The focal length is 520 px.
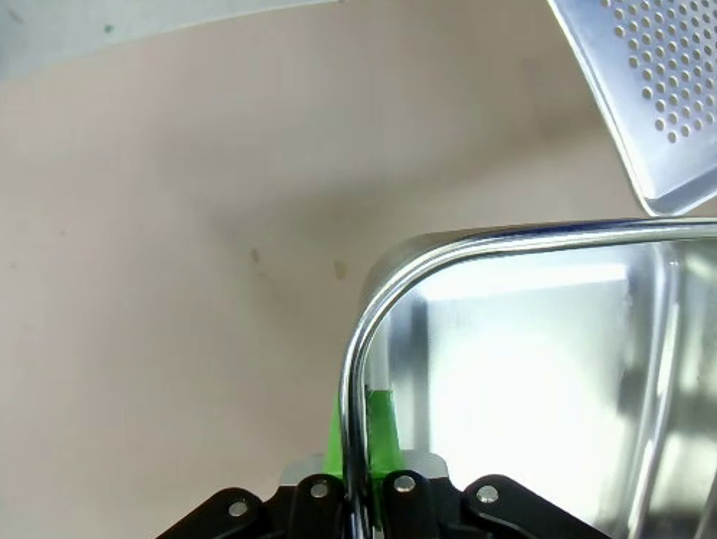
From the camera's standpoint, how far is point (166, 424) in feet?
1.19

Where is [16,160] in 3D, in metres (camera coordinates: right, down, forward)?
(-0.257, -0.082, 0.329)

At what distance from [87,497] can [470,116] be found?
1.394 feet

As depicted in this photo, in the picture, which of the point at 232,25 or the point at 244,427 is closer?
the point at 232,25

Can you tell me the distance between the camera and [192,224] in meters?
0.35

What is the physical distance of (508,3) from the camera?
1.141 feet

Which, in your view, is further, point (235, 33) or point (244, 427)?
point (244, 427)

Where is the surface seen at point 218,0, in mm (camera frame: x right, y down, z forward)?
(-354, -682, 1175)

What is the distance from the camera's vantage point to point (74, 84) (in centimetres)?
32.6

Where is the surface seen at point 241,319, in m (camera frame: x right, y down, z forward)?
(-0.082, 0.035, 0.358)

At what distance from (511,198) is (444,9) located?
0.481 ft

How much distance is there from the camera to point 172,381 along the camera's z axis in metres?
0.36

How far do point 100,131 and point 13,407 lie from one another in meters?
0.23

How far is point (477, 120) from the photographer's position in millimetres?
356

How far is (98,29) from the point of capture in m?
1.16

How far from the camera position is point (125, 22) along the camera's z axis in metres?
1.16

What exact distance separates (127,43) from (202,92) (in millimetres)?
71

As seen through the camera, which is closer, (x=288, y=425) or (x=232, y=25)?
(x=232, y=25)

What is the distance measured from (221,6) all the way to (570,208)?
3.727ft

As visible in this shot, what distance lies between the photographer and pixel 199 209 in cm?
34.6

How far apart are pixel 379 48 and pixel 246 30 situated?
0.09 m
